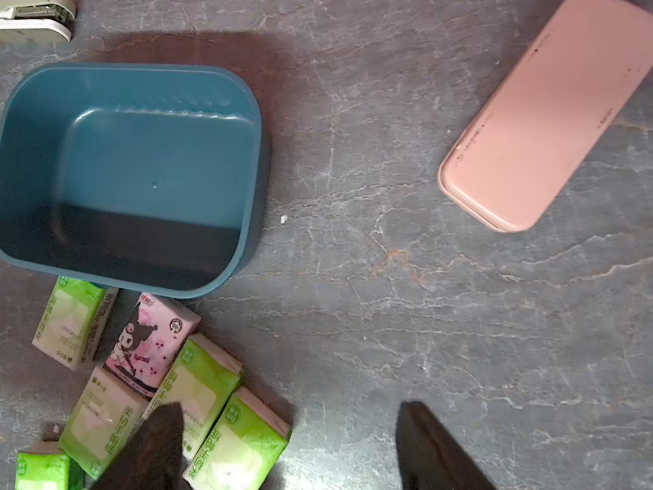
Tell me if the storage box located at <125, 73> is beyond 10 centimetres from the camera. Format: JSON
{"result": true}
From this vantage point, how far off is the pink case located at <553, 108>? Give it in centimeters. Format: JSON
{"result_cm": 27.3}
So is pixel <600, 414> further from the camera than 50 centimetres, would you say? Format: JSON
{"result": false}
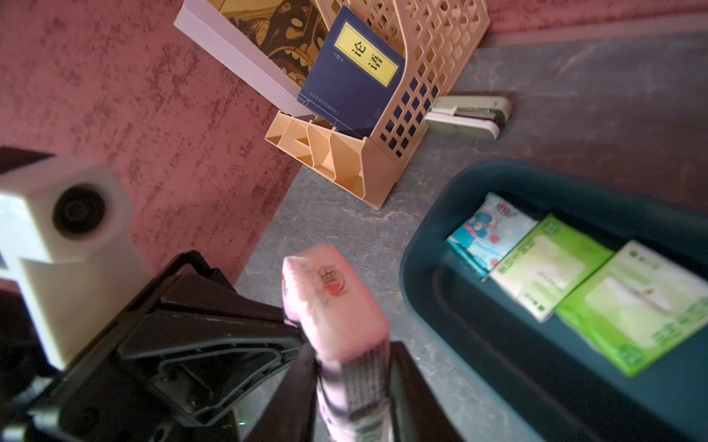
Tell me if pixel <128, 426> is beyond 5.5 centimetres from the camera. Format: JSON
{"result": true}
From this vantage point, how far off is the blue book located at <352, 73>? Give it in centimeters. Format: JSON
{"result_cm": 36.1}
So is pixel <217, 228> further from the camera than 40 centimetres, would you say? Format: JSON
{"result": true}
